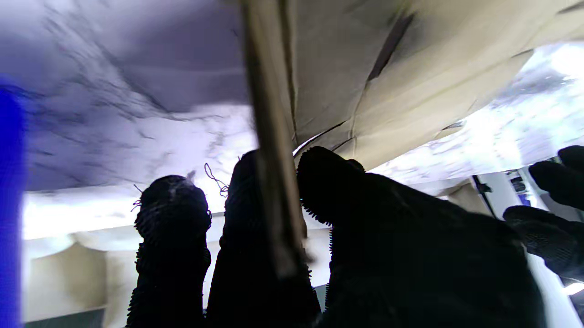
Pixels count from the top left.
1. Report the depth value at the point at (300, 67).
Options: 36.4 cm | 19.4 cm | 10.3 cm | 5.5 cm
10.3 cm
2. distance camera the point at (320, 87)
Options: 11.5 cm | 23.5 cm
11.5 cm
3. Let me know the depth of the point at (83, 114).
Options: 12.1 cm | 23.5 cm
12.1 cm
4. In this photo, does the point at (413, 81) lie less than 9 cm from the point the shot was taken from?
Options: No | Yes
No
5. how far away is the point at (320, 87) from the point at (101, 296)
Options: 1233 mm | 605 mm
605 mm
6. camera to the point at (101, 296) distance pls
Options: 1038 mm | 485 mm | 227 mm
485 mm
